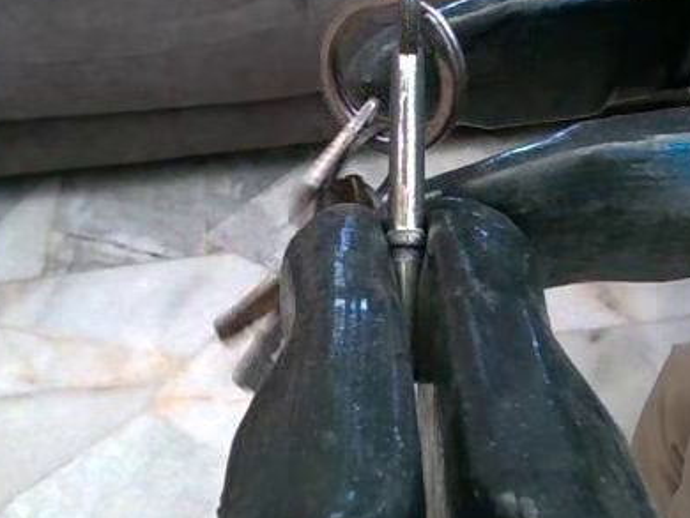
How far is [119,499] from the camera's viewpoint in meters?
0.974

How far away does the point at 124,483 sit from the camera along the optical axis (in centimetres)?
98.6

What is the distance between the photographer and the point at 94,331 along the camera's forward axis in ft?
3.797

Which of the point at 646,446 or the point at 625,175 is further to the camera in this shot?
the point at 646,446

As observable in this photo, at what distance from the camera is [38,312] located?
1187mm

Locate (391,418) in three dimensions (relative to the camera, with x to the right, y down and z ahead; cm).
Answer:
(0.4, 1.4, 6.4)

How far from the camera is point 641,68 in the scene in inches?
6.14

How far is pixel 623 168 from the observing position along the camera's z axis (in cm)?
11.3

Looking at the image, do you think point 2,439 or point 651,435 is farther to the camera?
point 2,439

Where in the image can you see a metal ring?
(390, 68)

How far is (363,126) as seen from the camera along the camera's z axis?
10.9 centimetres

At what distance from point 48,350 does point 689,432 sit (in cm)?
93.6

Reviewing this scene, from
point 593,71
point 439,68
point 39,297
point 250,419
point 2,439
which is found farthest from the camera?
point 39,297

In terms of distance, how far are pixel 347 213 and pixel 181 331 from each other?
3.592 feet

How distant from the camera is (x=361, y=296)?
0.074 metres

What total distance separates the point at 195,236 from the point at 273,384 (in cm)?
124.9

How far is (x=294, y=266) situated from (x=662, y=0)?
0.353 ft

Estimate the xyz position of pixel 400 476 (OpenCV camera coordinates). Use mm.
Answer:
(5, 19, 63)
